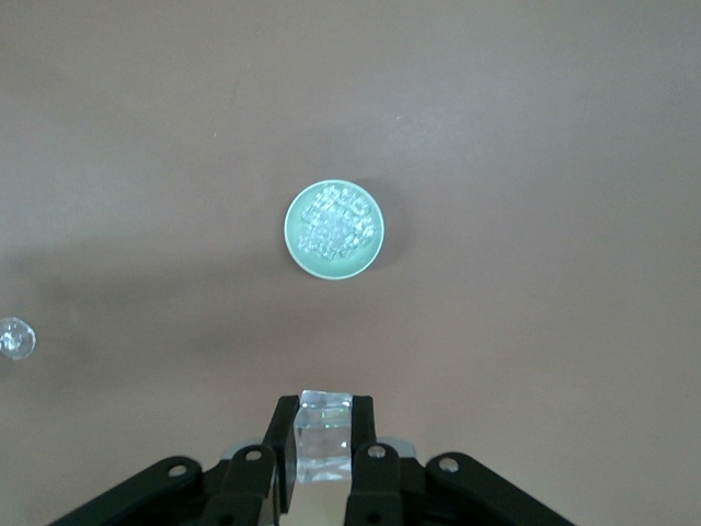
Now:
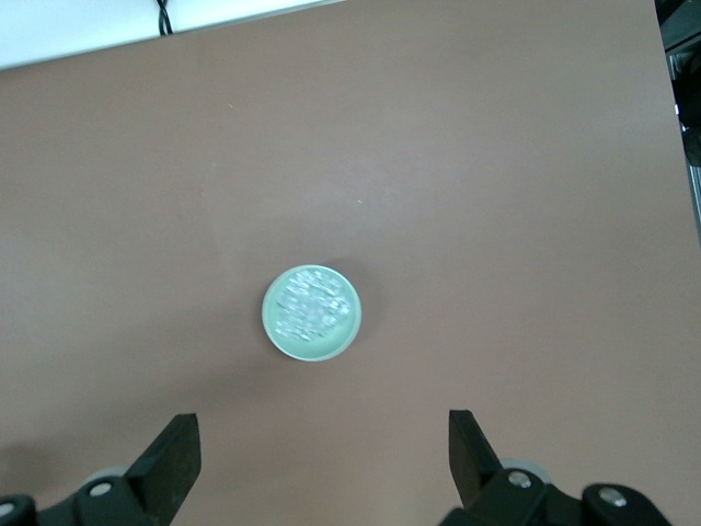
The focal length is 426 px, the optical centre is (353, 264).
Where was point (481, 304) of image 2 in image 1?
[517, 243]
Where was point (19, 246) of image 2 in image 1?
[59, 134]
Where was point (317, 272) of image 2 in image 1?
[344, 189]
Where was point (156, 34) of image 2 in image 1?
out of view
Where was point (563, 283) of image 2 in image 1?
[614, 232]
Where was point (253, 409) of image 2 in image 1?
[270, 319]
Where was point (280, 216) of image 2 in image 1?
[313, 126]
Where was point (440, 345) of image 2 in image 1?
[466, 281]
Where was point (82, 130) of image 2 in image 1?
[119, 17]
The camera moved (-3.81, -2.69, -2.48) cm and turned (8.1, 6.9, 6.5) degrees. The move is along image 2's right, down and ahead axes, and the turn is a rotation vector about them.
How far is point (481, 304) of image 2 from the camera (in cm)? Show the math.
In image 1: (517, 243)
Lens distortion: small
Without the rotation = (517, 243) rotated by (-8.1, -6.9, -6.5) degrees = (461, 288)
Parallax in x = 461 - 481 = -20 px
Pixels from centre = 461 - 353 = 108 px
Depth = (focal length * move right - pixels from centre * move ahead) / parallax = (426 * (-3.81) - 108 * (-2.48)) / (-20) = (-1623.06 - (-267.84)) / (-20) = -1355.22 / (-20) = 67.8 cm
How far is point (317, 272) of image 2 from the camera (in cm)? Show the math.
In image 1: (344, 189)
Lens distortion: small
Without the rotation = (344, 189) rotated by (-8.1, -6.9, -6.5) degrees = (288, 254)
Parallax in x = 288 - 317 = -29 px
Pixels from centre = 288 - 353 = -65 px
Depth = (focal length * move right - pixels from centre * move ahead) / parallax = (426 * (-3.81) - (-65) * (-2.48)) / (-29) = (-1623.06 - 161.2) / (-29) = -1784.26 / (-29) = 61.5 cm
